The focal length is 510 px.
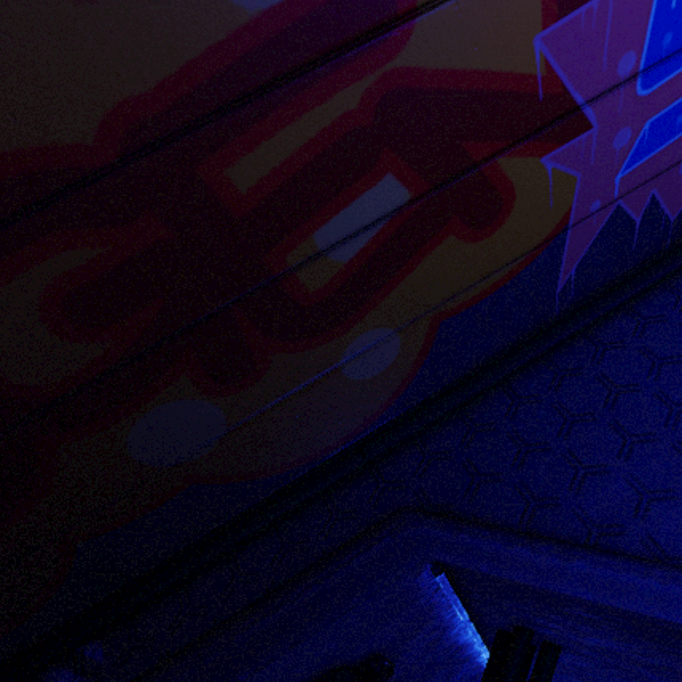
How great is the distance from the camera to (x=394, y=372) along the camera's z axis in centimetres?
360

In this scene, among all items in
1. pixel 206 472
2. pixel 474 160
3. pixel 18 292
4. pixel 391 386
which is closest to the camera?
pixel 18 292

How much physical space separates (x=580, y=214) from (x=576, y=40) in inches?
47.2

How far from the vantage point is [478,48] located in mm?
2283

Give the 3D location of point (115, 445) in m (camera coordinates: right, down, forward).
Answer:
(-1.25, 0.57, 2.93)

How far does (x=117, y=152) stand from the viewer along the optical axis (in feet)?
6.40

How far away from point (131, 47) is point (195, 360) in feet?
5.01

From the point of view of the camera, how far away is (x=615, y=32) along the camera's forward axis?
8.34 feet

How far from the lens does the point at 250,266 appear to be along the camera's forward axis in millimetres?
2538

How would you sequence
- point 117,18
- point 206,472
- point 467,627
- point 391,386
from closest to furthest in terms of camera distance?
point 117,18
point 206,472
point 391,386
point 467,627

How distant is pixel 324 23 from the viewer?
6.39 feet

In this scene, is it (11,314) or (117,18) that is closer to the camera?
(117,18)

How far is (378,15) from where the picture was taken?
2009 mm

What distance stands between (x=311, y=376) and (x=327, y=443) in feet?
2.52

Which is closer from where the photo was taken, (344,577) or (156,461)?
(156,461)

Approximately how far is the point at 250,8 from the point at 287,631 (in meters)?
3.41

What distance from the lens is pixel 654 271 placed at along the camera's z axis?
13.5 feet

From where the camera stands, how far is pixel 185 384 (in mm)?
2858

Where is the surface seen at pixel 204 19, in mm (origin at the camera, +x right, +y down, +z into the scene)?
(-486, -1152, 1782)

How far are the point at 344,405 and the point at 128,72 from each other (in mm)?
2421

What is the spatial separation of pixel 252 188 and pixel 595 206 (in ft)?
7.92

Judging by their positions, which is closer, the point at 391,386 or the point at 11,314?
the point at 11,314

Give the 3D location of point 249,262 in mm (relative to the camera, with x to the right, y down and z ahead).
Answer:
(-450, -395, 2517)
